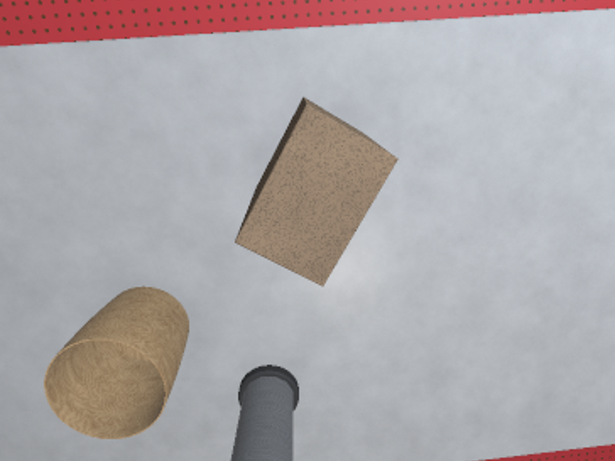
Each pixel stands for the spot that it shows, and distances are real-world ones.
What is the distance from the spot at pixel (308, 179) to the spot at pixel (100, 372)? 0.438 m
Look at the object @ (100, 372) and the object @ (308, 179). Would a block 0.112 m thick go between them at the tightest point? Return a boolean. true
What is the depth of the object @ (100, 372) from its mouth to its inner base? 0.170 m
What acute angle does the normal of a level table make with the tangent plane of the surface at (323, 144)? 90 deg
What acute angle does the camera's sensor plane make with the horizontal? 15 deg
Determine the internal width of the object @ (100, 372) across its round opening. 0.126 m
